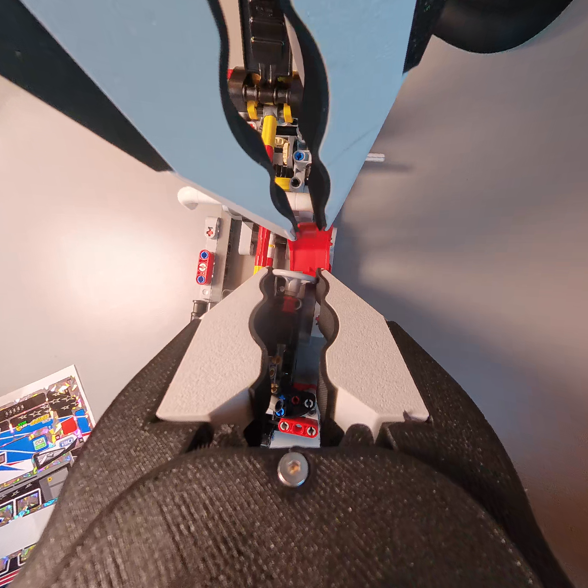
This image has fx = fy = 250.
Measured from the camera, the spot at pixel column 503, row 2 is 5.9 inches away.
The Euclidean distance from the spot at pixel column 503, row 2 to the spot at pixel column 517, row 457 measures 10.7 inches.
A string stretched from the spot at pixel column 252, row 424 to the spot at pixel column 183, row 230 would measure 5.7 inches.
When the spot at pixel column 439, row 476 and the spot at pixel column 517, row 457 are compared by distance to the camera, the closer is the spot at pixel column 439, row 476.
When the spot at pixel column 183, row 230 and the spot at pixel column 291, row 332 are compared by camera distance, the farther is the spot at pixel column 183, row 230.
By my estimate, the spot at pixel column 252, row 424 is 6.2 inches from the camera.
The estimated depth of the spot at pixel column 481, row 270 from the camera is 6.4 inches.
